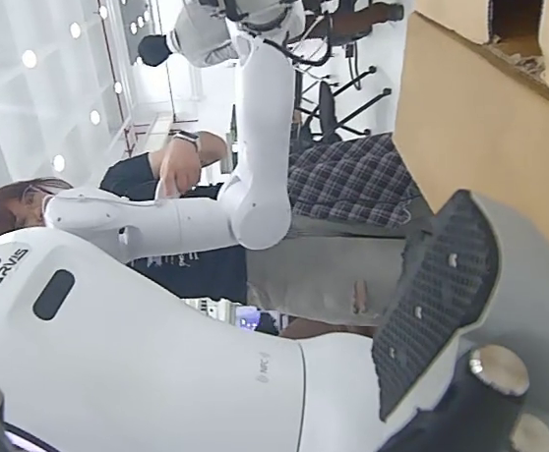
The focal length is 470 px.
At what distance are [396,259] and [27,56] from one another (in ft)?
19.039

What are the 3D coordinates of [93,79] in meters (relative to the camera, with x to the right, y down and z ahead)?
(-2.678, -2.158, 6.465)

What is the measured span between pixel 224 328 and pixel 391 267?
0.554 metres

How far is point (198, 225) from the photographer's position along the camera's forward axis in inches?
28.68

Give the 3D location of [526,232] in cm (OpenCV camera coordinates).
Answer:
(4.6, 0.1, 9.5)

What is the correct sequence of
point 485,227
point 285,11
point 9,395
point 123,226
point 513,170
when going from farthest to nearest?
point 123,226, point 285,11, point 9,395, point 513,170, point 485,227

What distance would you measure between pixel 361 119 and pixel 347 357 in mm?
3484

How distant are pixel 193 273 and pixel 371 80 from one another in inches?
114.11

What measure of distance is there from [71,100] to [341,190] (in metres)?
6.074

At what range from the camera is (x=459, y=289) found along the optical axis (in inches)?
3.60

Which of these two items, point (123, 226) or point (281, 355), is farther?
point (123, 226)

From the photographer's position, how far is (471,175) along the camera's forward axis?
30.4cm

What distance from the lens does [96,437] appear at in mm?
405

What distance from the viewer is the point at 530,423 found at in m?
0.084

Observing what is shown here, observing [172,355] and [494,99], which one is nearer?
[494,99]

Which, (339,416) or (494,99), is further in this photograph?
(339,416)

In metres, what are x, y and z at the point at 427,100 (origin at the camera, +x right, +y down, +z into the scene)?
(0.112, -0.093, 0.366)

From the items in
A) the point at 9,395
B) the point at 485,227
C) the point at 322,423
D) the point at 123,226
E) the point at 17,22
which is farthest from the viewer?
the point at 17,22

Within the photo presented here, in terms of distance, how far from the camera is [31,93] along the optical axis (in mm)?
5374

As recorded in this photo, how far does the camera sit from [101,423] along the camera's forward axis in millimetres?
408

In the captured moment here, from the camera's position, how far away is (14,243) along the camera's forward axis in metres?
0.483

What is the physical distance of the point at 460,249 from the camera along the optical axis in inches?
3.75

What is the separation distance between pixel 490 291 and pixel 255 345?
0.454 meters
